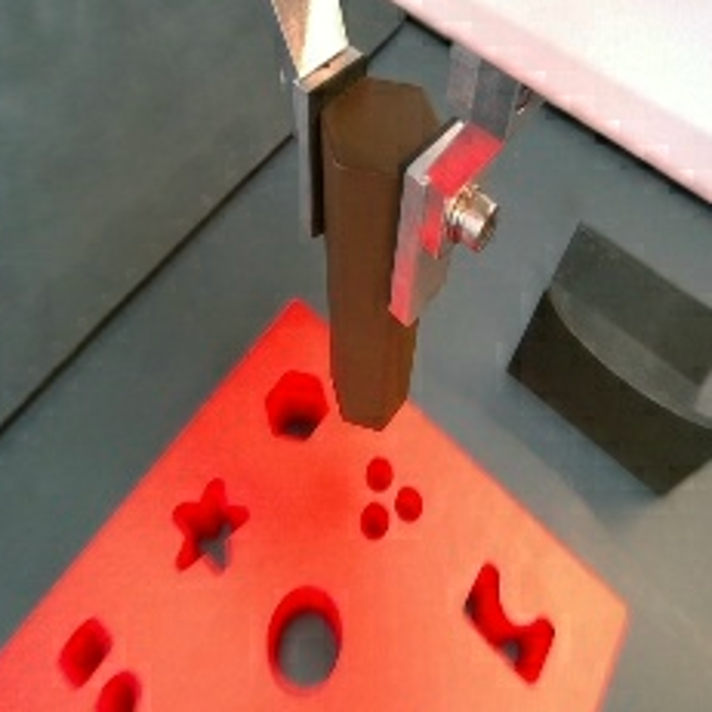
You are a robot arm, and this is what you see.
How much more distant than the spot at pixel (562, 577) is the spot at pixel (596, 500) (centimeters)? The gap is 7.1 cm.
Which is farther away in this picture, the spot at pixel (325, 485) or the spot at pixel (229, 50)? The spot at pixel (229, 50), by depth.
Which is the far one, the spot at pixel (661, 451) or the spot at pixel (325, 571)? The spot at pixel (661, 451), it's more distant.
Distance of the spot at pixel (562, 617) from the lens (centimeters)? Looks like 24.6 cm.
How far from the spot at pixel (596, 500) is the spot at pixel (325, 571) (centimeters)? Straight line: 19.2 cm.
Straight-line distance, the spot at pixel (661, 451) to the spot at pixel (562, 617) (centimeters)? Estimated: 12.0 cm.
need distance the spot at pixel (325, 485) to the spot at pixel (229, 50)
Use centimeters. About 29.3 cm, straight-line.
